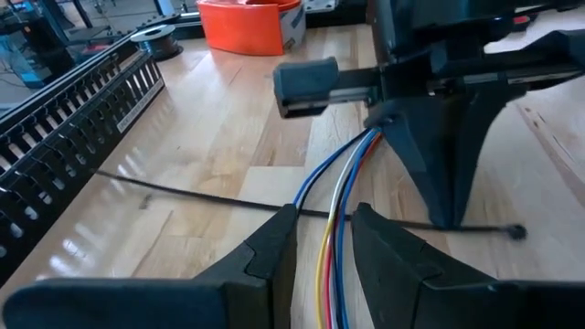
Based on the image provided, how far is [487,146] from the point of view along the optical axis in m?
0.218

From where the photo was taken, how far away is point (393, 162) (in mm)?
218

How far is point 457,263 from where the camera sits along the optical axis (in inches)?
2.51

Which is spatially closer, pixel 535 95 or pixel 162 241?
pixel 162 241

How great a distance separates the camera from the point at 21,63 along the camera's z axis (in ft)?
9.533

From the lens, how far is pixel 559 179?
18.7 centimetres

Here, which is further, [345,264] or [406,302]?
[345,264]

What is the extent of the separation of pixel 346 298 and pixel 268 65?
0.313 metres

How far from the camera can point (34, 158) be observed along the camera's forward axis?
0.674 feet

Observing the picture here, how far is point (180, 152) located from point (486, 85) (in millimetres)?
232

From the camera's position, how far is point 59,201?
222 millimetres

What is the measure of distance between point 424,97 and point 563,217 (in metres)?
0.108

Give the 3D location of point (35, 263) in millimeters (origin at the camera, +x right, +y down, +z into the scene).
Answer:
(-168, 63, 189)

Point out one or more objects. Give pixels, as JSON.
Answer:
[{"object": "cables", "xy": [340, 197]}]

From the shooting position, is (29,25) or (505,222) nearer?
(505,222)

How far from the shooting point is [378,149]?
231mm

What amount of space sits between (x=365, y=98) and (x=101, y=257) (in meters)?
0.193

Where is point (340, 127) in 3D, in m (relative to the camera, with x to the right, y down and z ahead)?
(0.040, -0.035, 0.260)
